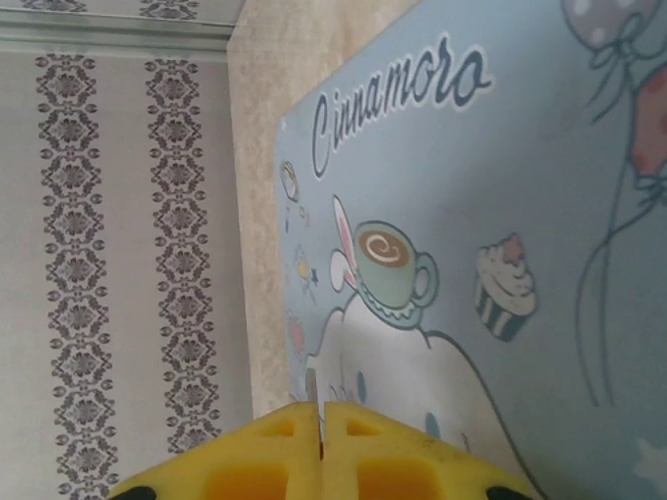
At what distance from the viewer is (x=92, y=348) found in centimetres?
66.0

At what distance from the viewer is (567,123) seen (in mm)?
67

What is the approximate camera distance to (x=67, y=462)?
64.6 centimetres

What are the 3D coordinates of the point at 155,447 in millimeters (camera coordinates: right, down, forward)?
(-231, 256, 682)

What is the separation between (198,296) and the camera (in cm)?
70.7

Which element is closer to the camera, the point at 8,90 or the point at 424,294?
the point at 424,294

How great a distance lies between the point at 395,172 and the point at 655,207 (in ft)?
0.19

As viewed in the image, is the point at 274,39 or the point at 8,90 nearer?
the point at 274,39

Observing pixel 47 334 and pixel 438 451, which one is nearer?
pixel 438 451

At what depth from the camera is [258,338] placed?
0.61 meters

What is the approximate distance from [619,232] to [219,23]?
72.2cm

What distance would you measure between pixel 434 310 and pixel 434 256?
0.01 meters

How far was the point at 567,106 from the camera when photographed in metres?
0.07

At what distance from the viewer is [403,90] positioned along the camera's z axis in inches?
4.16

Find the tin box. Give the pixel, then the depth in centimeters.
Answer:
(534,172), 7.2 centimeters

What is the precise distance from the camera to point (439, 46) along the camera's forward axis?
0.302 ft

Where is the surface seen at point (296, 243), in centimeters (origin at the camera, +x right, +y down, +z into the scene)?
(-1.2, -0.2, 17.4)

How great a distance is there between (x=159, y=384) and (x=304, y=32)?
0.50 metres
